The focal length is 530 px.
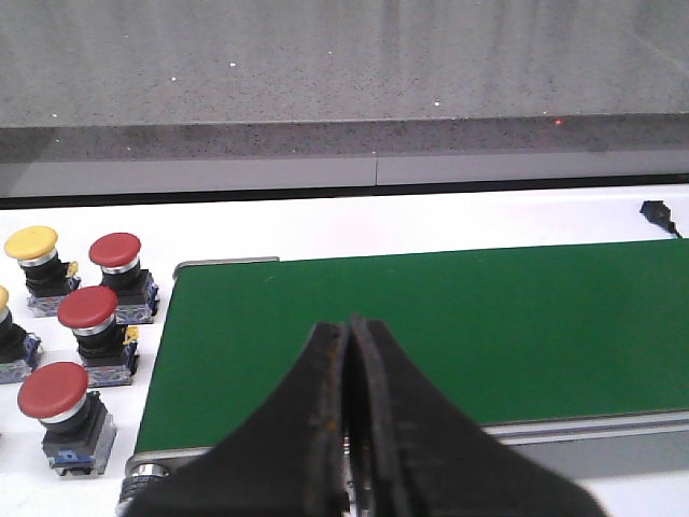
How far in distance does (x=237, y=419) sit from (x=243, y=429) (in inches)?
9.77

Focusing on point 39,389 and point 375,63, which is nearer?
point 39,389

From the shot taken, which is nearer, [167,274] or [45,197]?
[167,274]

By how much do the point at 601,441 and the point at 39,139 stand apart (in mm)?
550

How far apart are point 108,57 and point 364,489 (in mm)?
692

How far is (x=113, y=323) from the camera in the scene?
376mm

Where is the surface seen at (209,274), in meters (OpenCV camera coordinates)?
(-0.102, 0.030, 0.395)

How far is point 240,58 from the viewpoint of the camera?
666 millimetres

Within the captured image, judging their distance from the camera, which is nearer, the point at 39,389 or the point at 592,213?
the point at 39,389

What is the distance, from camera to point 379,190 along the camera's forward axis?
60.5cm

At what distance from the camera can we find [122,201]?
1.932ft

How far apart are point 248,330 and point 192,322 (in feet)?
0.130

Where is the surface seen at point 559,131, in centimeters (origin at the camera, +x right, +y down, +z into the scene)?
(22.3, -10.7, 55.3)

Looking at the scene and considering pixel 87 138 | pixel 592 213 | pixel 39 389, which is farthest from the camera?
pixel 592 213

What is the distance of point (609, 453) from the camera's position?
1.108 ft

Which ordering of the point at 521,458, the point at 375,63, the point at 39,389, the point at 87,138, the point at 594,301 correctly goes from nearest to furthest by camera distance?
the point at 521,458, the point at 39,389, the point at 594,301, the point at 87,138, the point at 375,63

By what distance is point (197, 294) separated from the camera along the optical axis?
379 mm

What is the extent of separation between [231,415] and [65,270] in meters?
0.231

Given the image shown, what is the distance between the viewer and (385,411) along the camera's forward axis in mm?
79

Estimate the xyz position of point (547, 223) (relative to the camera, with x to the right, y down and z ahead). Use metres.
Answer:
(0.213, -0.012, 0.559)

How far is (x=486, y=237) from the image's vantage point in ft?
1.773

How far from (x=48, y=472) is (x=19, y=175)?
1.105 ft

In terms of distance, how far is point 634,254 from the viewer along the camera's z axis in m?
0.413
